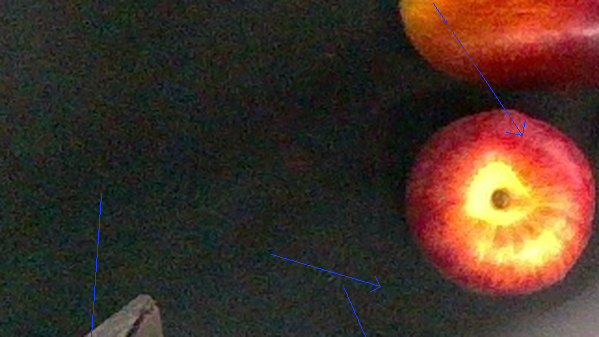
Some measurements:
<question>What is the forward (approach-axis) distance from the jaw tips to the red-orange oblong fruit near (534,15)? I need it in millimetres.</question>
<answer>245 mm.</answer>
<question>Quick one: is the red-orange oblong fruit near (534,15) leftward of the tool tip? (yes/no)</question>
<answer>no</answer>
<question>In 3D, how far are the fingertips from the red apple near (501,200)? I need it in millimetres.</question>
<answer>roughly 190 mm</answer>
